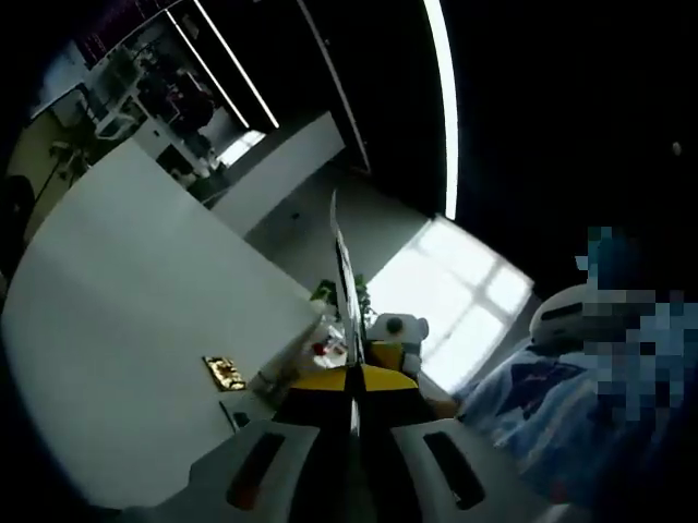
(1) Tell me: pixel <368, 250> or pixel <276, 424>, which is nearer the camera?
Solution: Pixel <276, 424>.
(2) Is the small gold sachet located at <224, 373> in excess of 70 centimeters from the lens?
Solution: No.
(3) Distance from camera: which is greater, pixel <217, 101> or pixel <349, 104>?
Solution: Pixel <217, 101>.
